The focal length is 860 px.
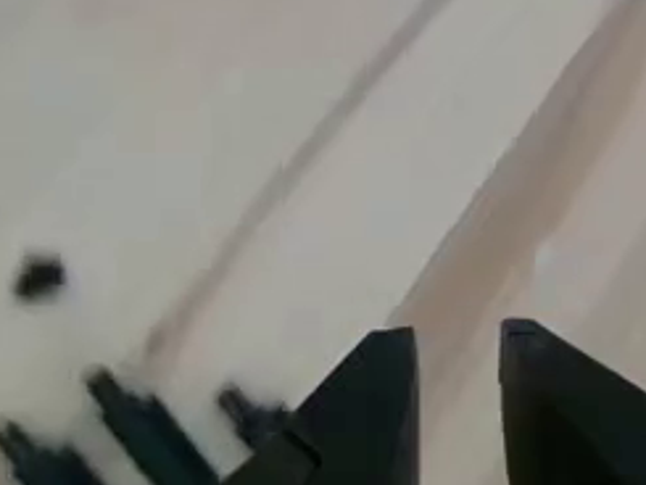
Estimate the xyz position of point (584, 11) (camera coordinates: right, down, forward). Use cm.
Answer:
(8.2, -7.2, 25.9)

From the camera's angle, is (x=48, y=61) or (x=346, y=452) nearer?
(x=346, y=452)

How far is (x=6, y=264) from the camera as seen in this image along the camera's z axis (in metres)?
0.22

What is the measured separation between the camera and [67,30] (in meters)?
0.23

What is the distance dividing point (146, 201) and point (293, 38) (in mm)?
63

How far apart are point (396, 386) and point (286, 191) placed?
6.03 inches

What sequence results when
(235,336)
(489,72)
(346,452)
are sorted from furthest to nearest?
(489,72)
(235,336)
(346,452)

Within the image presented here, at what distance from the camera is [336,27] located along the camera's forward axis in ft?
0.81

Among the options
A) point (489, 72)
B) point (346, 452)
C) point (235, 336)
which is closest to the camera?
point (346, 452)

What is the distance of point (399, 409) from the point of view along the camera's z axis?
8.1 centimetres

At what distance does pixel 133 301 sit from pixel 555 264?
0.386 feet

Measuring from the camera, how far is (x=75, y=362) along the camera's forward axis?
0.22 metres

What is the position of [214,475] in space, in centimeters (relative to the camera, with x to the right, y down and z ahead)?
(-2.7, 5.8, 21.9)

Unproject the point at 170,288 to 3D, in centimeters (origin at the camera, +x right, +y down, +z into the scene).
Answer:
(-3.9, 1.2, 22.7)

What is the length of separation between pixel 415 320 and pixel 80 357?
88 mm

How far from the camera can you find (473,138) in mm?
247

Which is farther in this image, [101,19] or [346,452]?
[101,19]

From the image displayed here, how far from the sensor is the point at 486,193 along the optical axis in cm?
24.4

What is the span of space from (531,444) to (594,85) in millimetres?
190

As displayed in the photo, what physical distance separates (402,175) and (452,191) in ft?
0.05

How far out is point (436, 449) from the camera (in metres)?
0.23

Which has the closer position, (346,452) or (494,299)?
(346,452)

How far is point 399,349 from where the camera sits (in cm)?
9.7
